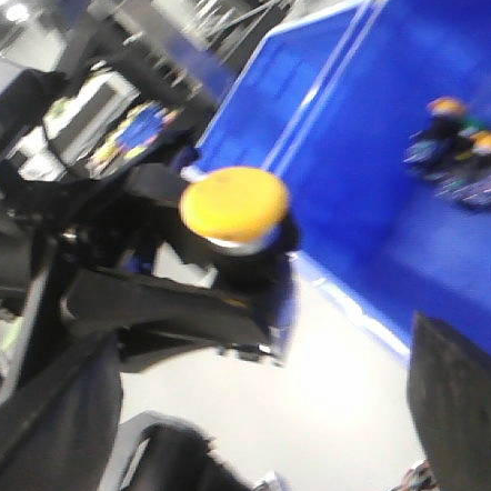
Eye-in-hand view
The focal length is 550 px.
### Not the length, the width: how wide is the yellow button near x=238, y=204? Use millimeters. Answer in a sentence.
The yellow button near x=238, y=204 measures 39 millimeters across.

